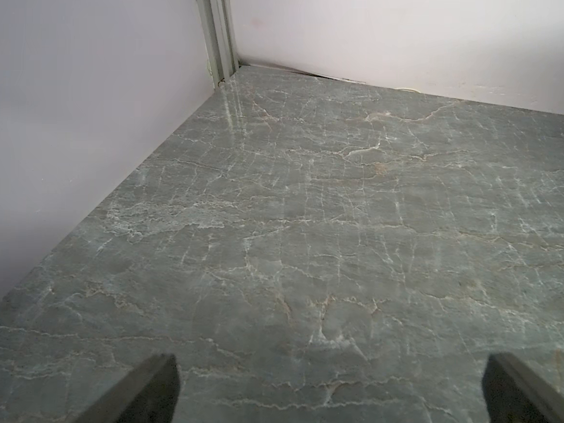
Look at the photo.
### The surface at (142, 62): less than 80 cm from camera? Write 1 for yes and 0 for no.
1

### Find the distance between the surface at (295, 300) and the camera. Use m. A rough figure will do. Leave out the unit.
0.22

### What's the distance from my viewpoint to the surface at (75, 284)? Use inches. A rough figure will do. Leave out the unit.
10

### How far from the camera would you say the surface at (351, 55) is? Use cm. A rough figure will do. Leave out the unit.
41

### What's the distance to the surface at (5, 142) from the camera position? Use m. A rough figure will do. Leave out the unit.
0.25

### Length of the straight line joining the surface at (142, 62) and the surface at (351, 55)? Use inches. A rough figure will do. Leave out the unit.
10

